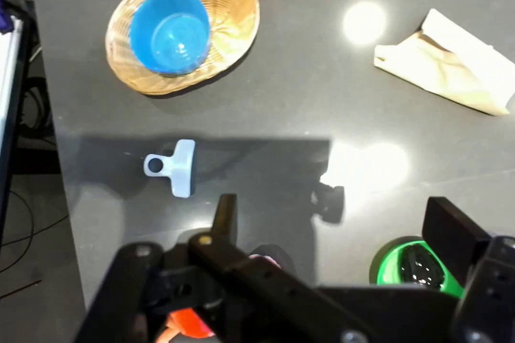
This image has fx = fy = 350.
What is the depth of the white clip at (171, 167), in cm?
50.0
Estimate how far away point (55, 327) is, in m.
1.542
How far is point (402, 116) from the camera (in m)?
0.511
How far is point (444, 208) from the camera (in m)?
0.145
